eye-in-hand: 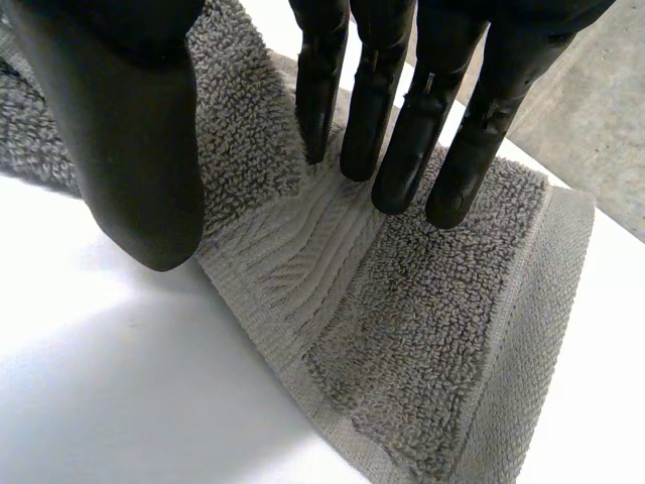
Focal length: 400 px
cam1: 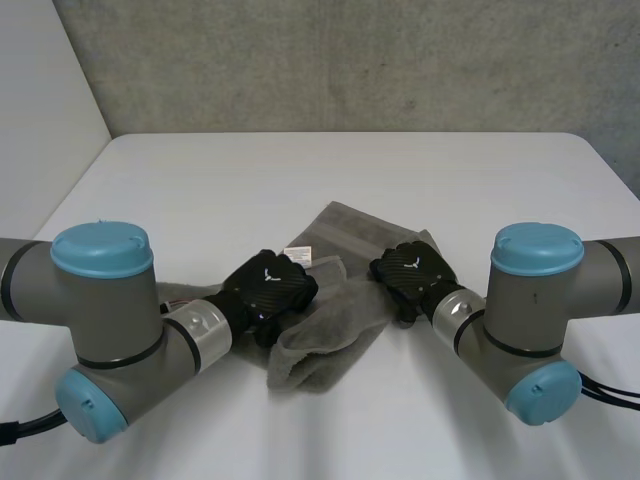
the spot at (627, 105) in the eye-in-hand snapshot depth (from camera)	49.7 cm.
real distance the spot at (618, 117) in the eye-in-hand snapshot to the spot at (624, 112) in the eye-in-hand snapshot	0.8 cm.
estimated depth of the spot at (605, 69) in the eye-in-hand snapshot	50.7 cm.
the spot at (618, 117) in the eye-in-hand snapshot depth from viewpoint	50.5 cm.
